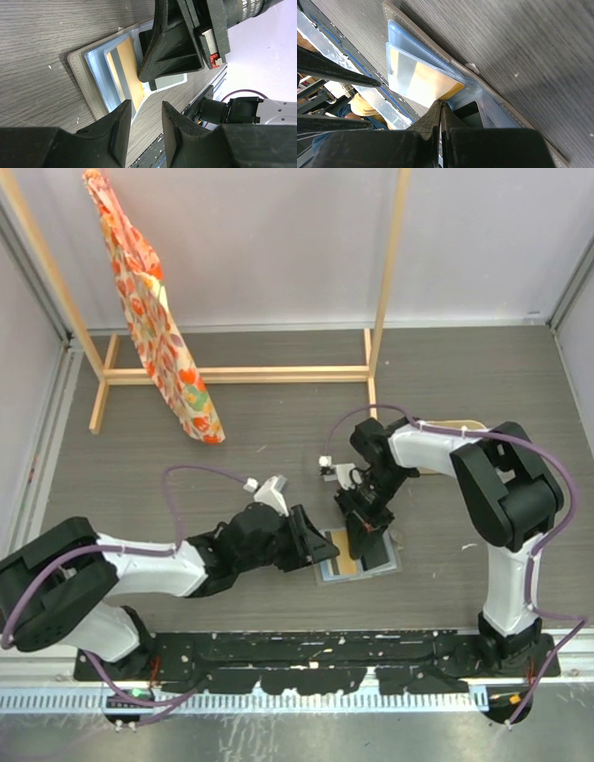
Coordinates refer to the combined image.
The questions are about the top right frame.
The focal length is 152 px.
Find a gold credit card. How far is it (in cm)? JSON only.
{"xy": [419, 78], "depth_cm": 12.2}
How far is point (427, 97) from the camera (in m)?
0.143
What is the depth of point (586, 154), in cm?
8.1
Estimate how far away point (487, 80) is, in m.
0.094
